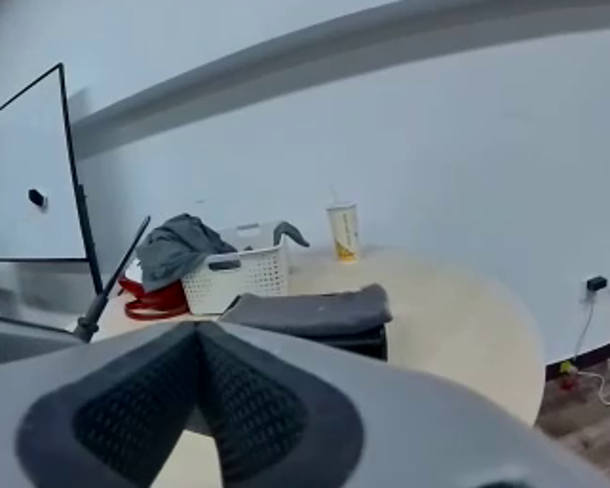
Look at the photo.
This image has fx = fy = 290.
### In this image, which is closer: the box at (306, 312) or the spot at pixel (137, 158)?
the box at (306, 312)

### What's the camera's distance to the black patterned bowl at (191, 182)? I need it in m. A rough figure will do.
No black patterned bowl in view, so I can't say.

